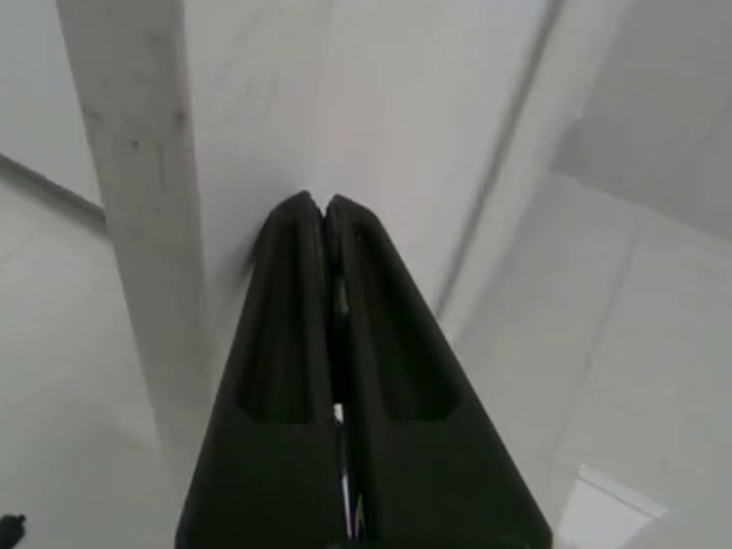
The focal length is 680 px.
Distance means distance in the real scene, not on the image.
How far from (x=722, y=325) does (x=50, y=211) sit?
3.188ft

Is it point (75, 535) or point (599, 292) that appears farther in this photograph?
point (599, 292)

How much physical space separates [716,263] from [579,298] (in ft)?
0.753

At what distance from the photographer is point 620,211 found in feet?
3.618

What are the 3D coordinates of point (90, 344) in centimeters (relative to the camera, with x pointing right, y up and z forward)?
(-36.1, -9.2, 84.9)

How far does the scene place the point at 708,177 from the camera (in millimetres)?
1098

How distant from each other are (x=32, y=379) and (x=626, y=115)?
3.079 feet

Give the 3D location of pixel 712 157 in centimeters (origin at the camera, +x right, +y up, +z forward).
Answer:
(51.2, 17.8, 107.8)

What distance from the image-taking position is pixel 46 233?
3.071ft

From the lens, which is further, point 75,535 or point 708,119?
point 708,119

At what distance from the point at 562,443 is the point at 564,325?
0.171 metres

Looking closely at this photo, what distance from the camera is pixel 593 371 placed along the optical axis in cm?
93.4

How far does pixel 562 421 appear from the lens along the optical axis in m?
0.887

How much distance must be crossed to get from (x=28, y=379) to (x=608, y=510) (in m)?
0.712

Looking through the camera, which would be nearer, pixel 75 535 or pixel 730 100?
pixel 75 535

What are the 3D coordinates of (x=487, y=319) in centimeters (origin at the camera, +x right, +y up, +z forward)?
(16.0, -6.1, 96.0)

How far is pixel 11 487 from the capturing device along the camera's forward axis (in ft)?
2.414

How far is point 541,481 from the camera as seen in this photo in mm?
843

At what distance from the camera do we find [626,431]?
2.927 feet

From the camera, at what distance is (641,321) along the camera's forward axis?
0.991 meters

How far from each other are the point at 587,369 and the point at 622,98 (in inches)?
16.70
